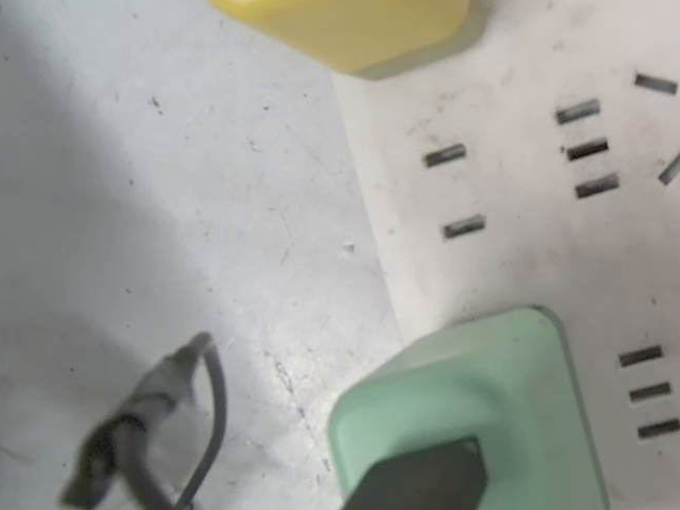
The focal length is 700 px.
| pixel (168, 149) distance from viewpoint | 184 mm. |
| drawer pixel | Not in view. |
| power strip position in the image | (604, 250) |
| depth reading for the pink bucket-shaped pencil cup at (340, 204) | Not in view. |
